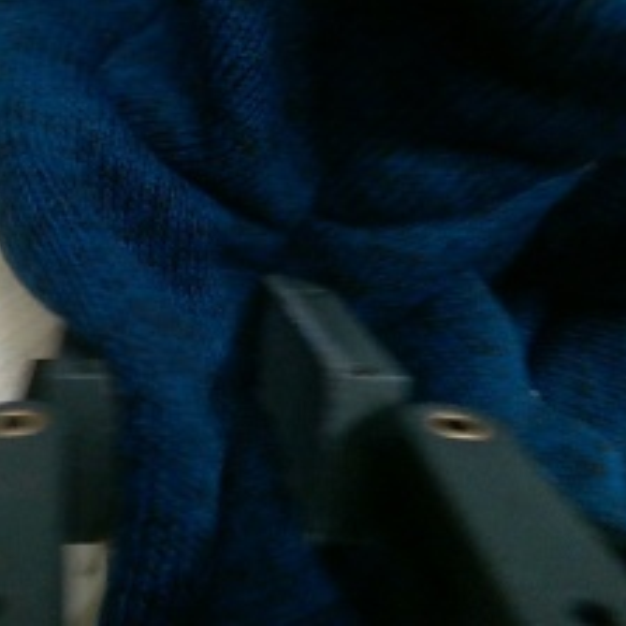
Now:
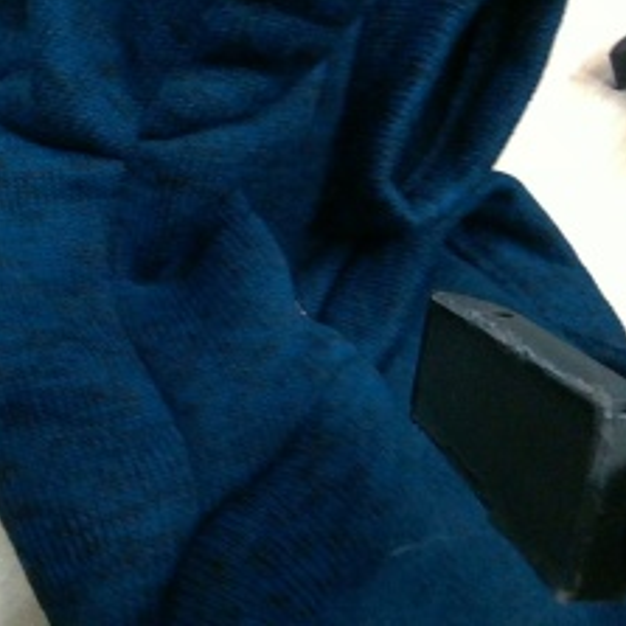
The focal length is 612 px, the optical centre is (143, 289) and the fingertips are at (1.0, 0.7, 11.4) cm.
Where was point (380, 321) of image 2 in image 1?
[622, 408]
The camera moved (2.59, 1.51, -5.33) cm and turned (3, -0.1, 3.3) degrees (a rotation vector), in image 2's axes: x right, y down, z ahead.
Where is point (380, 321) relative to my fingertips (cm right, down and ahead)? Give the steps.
Match in image 1: (622, 408)
Lens distortion: small
With the camera's turn undone = (622, 408) rotated by (-3, 0.1, -3.3) degrees = (636, 413)
Shift in x = 636 − 380 = 256 px
Pixels from centre = 636 − 143 = 493 px
Depth = (focal length × move right − pixels from centre × move ahead) ÷ shift = (612 × 2.59 − 493 × (-5.33)) ÷ 256 = (1585.08 − (-2627.69)) ÷ 256 = 4212.77 ÷ 256 = 16.5 cm
Right of the camera = (x − centre x) × depth ÷ focal length = (380 − 143) × 16.5 ÷ 612 = 6.4 cm
Down from the camera = (y − centre y) × depth ÷ focal length = (321 − 289) × 16.5 ÷ 612 = 0.9 cm
Offset = (right, down, depth) − fingertips = (6.4, 0.9, 16.5) − (1.0, 0.7, 11.4) = (5.4, 0.2, 5.1) cm
Between the fingers? no
